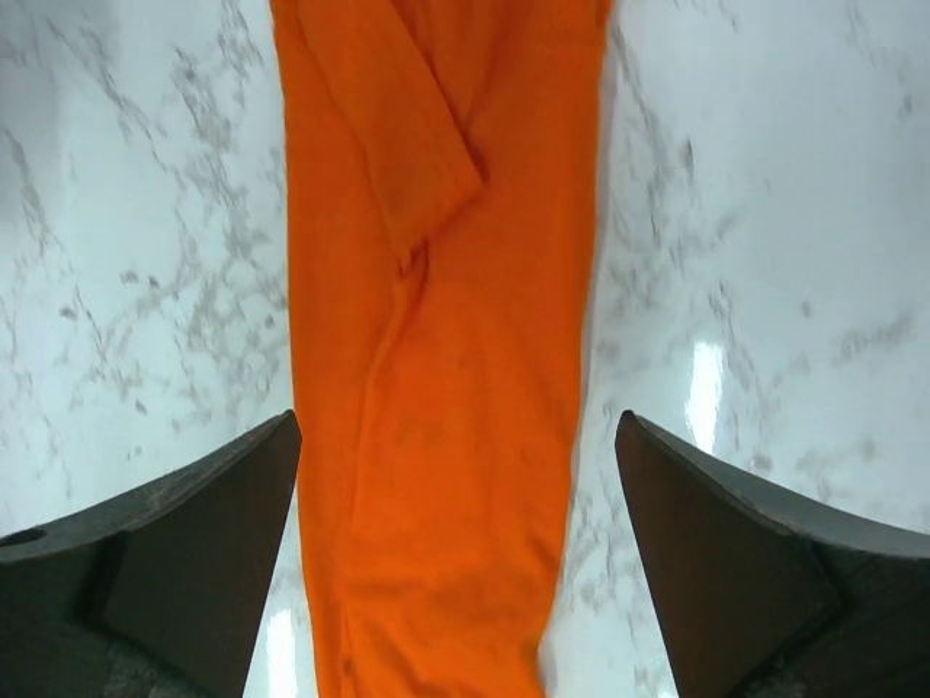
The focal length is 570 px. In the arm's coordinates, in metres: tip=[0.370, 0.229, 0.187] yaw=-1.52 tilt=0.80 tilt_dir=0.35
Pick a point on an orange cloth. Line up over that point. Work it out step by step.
Orange cloth: pixel (441, 117)
Where the gripper would land: (545, 356)
Gap right in the image ≈ -0.053 m
Gap up in the image ≈ 0.125 m
Image right, in the arm's axes = (cos(yaw), sin(yaw)) = (cos(-1.52), sin(-1.52)) = (0.051, -0.999)
Image up, in the arm's axes = (-sin(yaw), cos(yaw)) = (0.999, 0.051)
Move = gap right * image right + gap up * image up = -0.053 * (0.051, -0.999) + 0.125 * (0.999, 0.051) = (0.122, 0.059) m
New position = tip + move = (0.370, 0.229) + (0.122, 0.059) = (0.492, 0.288) m
Distance to move = sqrt(0.122^2 + 0.059^2) = 0.136 m
Lined up already (within 0.02 m)? 0.136 >= 0.02, so no
